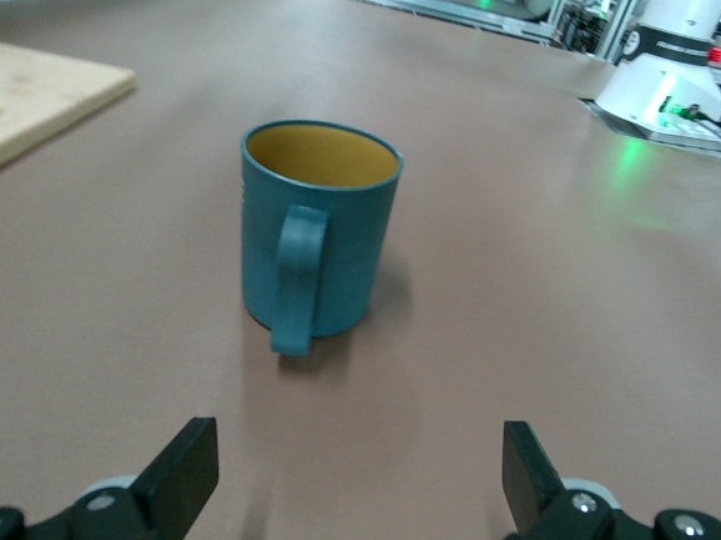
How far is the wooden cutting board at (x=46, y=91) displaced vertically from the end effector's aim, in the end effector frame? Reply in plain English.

About 17cm up.

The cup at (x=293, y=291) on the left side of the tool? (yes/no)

yes

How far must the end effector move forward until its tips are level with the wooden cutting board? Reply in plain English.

The wooden cutting board is 27cm ahead.

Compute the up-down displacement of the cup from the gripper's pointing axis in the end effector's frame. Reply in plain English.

Target offset 4cm up.

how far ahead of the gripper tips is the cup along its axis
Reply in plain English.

5cm in the pointing direction.

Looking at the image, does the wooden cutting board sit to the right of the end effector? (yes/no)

no

